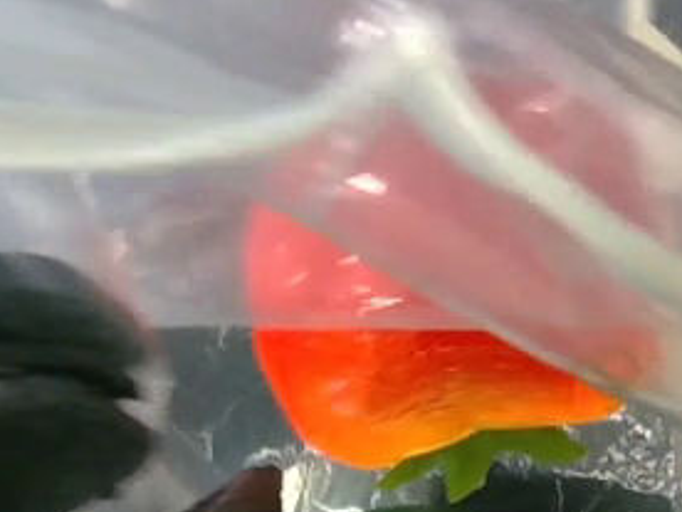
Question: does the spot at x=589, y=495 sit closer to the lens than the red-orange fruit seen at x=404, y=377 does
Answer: no

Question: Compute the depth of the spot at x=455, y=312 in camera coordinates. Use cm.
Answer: Maybe 15.2 cm.

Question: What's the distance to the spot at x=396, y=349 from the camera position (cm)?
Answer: Estimated at 15.3 cm.

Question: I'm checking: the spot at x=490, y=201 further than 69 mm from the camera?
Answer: yes

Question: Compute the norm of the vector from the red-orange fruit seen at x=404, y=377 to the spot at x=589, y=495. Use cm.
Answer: The distance is about 8.7 cm.

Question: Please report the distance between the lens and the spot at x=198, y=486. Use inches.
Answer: 12.4 in or so.

